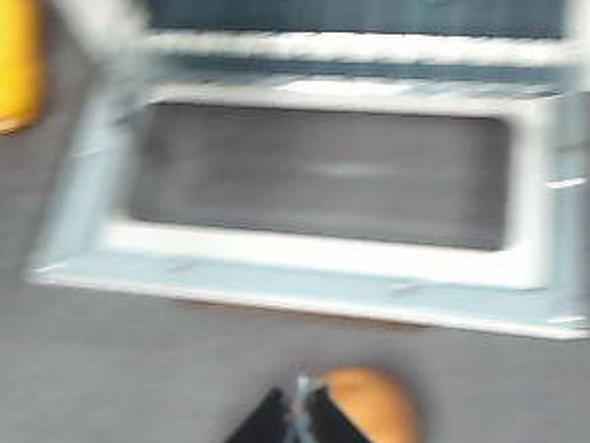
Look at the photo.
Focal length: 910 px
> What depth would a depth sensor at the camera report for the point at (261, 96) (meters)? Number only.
0.564
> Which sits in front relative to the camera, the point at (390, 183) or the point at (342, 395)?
point at (342, 395)
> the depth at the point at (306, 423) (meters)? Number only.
0.115
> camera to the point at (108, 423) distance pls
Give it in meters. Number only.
0.500
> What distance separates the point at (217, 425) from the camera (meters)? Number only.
0.490
